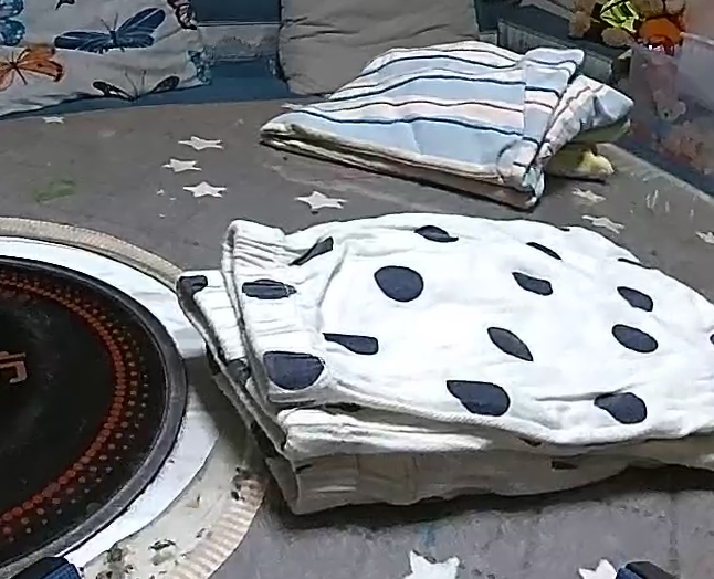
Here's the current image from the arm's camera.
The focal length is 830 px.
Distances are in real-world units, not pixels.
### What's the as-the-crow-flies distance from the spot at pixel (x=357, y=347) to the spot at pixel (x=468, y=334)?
approximately 1.8 inches

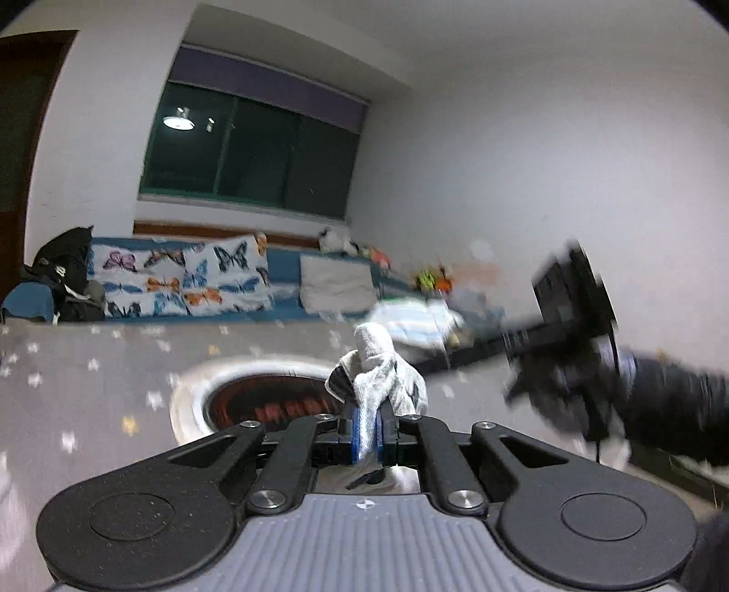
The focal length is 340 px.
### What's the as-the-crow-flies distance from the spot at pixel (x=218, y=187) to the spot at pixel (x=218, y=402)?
approximately 108.0 inches

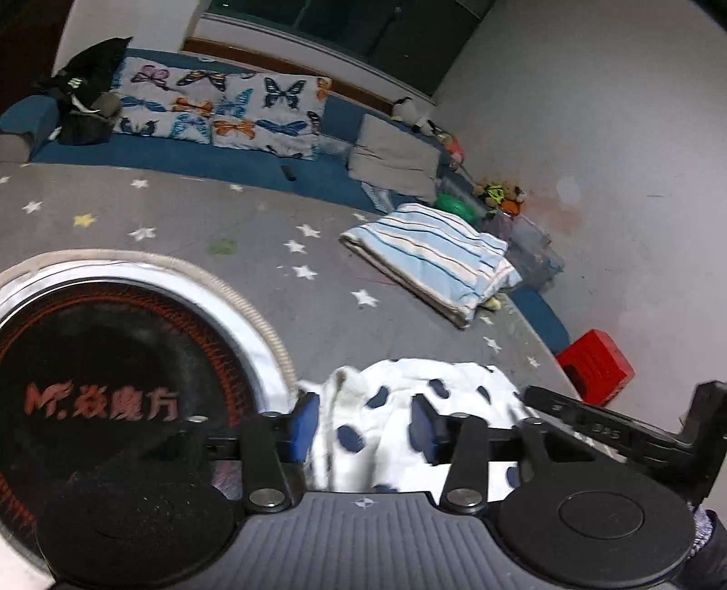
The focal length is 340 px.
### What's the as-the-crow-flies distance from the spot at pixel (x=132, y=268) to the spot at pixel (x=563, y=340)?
approximately 66.0 inches

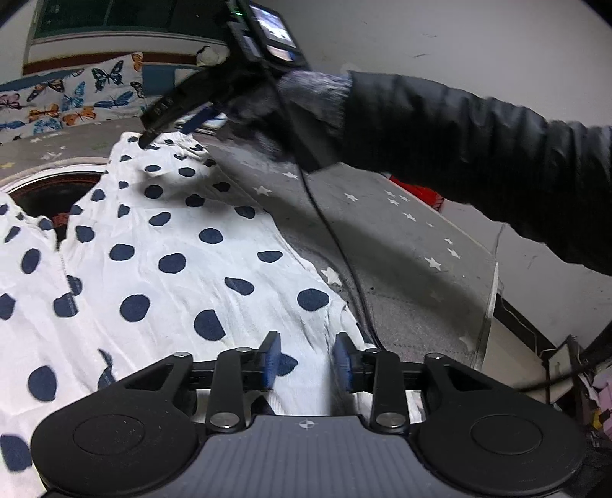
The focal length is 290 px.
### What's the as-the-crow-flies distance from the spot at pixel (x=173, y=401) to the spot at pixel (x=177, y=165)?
approximately 12.8 inches

